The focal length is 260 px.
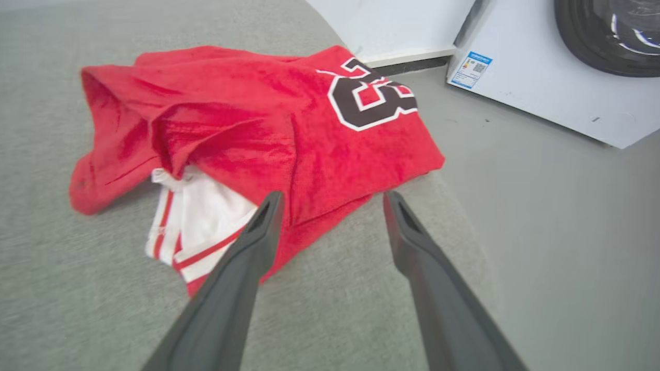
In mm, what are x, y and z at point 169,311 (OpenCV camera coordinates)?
(-86, 67, 134)

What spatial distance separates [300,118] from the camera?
18.3 cm

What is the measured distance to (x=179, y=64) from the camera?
7.00 inches

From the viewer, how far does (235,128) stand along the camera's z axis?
15.8cm

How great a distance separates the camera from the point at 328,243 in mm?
169

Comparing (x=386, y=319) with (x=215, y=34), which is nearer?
(x=386, y=319)

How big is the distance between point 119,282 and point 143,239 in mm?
25

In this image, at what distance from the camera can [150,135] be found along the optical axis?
0.15 m

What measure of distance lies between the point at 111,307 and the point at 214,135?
0.11 metres

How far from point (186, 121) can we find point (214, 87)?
3.3 centimetres

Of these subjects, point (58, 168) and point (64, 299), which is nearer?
point (64, 299)

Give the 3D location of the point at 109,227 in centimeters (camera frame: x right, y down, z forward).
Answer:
(-12.7, 2.4, 14.4)

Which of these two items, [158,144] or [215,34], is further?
[215,34]

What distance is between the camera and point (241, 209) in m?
0.16

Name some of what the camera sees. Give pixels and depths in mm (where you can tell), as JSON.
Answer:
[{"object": "garment", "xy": [247, 118], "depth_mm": 166}, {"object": "white washing machine", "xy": [517, 97]}]

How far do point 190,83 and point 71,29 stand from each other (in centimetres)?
16.3

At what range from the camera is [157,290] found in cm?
13.7

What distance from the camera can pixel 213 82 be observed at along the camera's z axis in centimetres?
17.6
